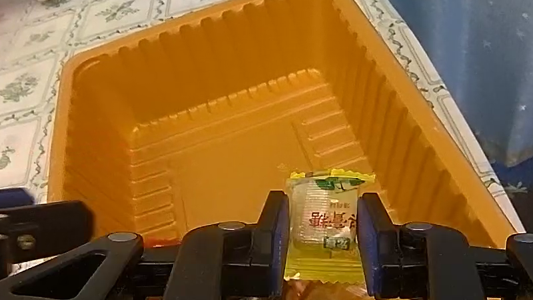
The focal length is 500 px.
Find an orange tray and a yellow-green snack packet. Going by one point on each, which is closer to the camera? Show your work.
Orange tray: at (192, 116), depth ≈ 37.3 cm
Yellow-green snack packet: at (322, 200), depth ≈ 13.9 cm
Comparison: 13.9 < 37.3
Closer to the camera: yellow-green snack packet
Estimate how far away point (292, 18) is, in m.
0.372
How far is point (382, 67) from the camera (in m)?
0.287
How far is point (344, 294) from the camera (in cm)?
24.4
